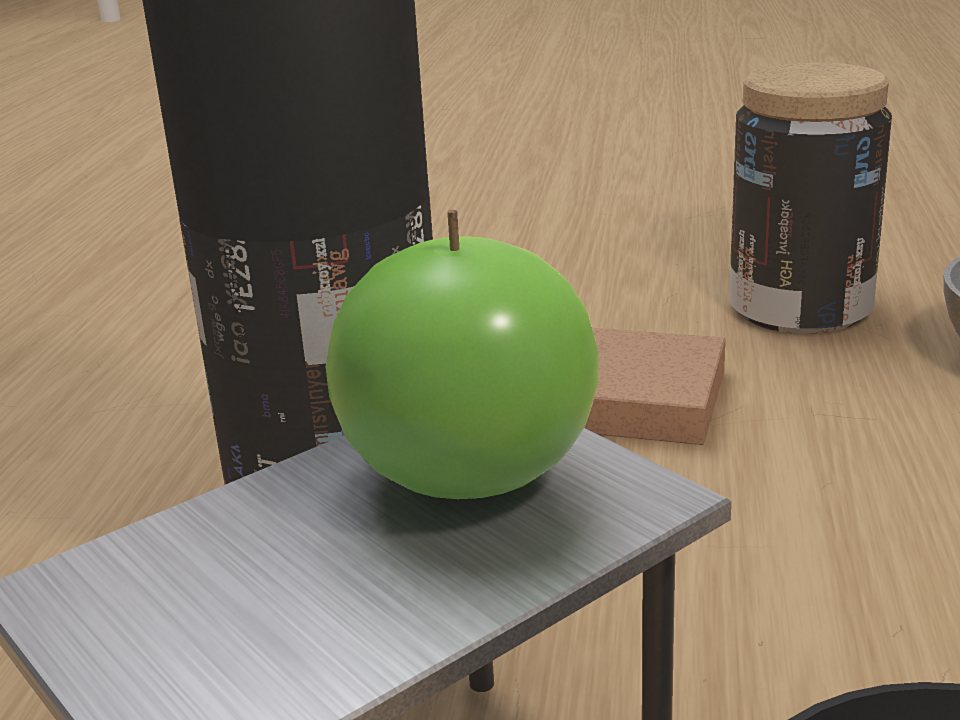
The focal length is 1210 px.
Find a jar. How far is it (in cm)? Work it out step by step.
Pixel: (808, 195)
Edges: (801, 333), (817, 62)
Size in the image = sqrt((817 - 801)**2 + (333 - 62)**2) = 271 px
Real size ~ 14.8 cm
Distance = focal length * real size / size in the image = 1210 * 14.8 / 271 = 66.1 cm
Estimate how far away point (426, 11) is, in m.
1.676
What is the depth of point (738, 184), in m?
0.657
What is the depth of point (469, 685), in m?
0.422
